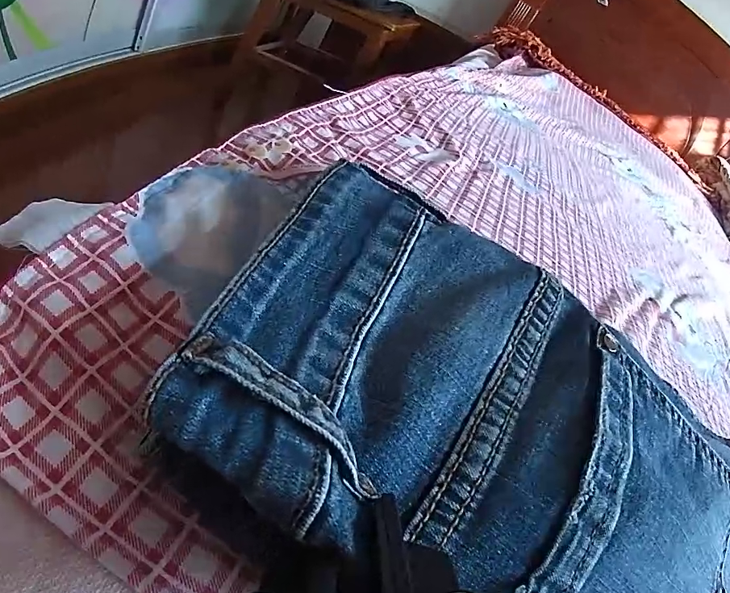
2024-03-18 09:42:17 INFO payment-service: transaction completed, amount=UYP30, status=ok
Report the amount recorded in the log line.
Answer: The recorded amount is UYP30.
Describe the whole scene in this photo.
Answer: A pair of folded blue jeans lies on a bed covered with a pink and white checked sheet, with part of a dark gripper at the bottom edge. Behind the bed are a wooden headboard, a dark wooden floor and a wooden stool or small table. Sunlight falls on part of the headboard.
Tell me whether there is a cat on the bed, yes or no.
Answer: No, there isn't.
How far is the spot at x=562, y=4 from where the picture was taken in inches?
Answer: 58.8 inches
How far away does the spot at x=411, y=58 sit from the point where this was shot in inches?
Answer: 58.0 inches
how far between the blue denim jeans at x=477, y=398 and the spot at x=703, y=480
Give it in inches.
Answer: 4.2 inches
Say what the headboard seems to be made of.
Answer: It seems to be made of reddish-brown wood.
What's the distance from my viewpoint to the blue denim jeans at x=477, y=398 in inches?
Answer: 5.2 inches
